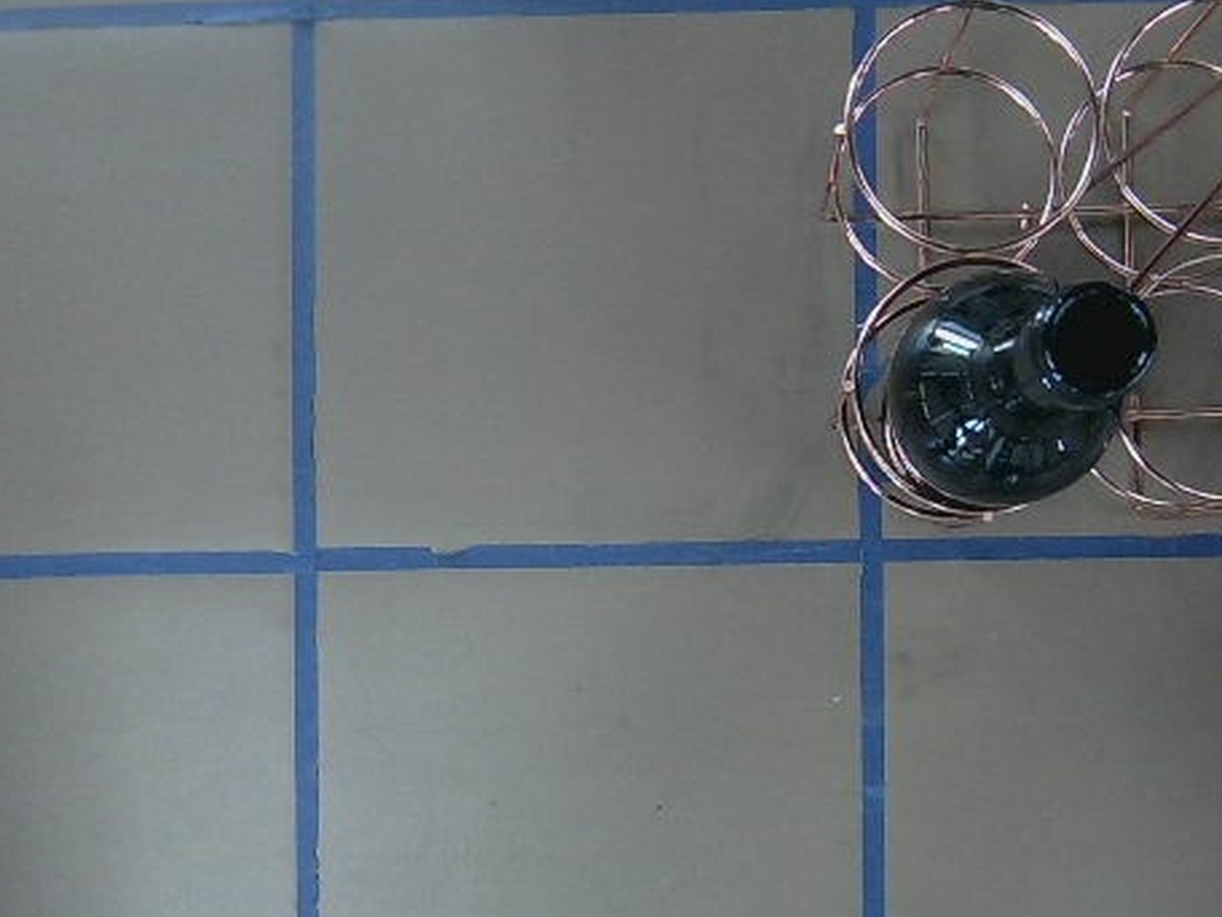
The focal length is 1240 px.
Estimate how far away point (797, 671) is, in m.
0.534
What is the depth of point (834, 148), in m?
0.534
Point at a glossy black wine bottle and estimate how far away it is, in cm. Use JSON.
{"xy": [1016, 365], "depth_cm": 30.1}
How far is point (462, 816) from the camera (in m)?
0.536
